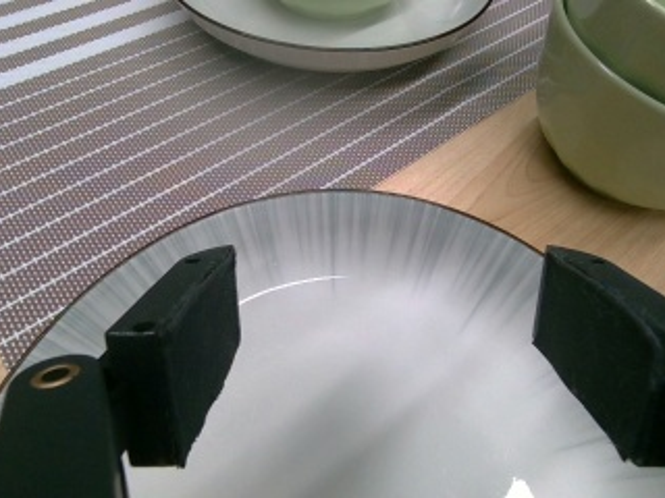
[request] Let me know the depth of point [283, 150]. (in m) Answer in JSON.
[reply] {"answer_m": 0.207}
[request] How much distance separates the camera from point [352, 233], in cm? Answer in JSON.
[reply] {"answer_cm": 15.1}
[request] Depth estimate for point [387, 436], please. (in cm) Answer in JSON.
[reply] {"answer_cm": 14.0}
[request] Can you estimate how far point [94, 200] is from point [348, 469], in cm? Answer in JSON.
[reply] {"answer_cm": 14.5}
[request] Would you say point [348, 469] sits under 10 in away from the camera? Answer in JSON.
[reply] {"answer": true}
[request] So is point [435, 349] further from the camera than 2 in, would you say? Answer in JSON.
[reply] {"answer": true}
